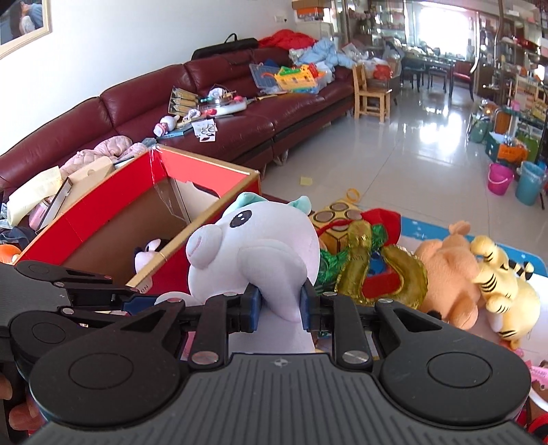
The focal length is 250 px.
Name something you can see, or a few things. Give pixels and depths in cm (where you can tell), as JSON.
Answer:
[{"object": "orange plush", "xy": [449, 274], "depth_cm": 25.6}, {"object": "unicorn", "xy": [253, 253], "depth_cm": 11.8}, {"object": "tiger plush", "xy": [503, 284]}, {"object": "gold foil balloon", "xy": [412, 278], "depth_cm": 25.3}, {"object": "dark red sofa", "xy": [240, 120], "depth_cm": 139.5}, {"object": "box", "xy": [144, 219], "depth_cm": 46.0}]

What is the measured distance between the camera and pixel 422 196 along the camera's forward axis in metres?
1.322

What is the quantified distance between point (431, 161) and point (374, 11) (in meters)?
3.999

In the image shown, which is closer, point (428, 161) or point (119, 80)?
point (119, 80)

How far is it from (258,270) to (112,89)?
67.74 inches

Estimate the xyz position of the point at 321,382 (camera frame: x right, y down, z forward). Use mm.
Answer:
(9, 35, 48)

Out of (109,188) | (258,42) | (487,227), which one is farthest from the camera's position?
(258,42)

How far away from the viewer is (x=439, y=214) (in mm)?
1191

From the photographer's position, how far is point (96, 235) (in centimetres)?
37.6

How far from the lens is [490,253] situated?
0.265m

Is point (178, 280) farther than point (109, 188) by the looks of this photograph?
No

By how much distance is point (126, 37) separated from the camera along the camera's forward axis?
1159 mm

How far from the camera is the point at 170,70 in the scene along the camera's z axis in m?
1.443

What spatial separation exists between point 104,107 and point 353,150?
1753 millimetres

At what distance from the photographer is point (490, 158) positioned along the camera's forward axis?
60.96 inches

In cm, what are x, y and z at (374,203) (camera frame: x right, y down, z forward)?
(51.0, -10.9, 133.3)

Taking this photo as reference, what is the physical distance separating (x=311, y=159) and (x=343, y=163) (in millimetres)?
232

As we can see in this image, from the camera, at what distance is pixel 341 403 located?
0.042 metres
